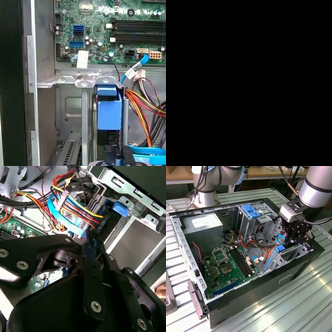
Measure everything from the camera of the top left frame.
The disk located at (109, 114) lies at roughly 6.0 inches from the camera.
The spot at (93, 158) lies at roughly 6.5 inches from the camera.
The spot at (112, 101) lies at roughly 5.9 inches from the camera.
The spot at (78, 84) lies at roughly 6.0 inches from the camera.
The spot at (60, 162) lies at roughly 9.4 inches from the camera.
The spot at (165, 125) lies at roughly 11.8 inches from the camera.
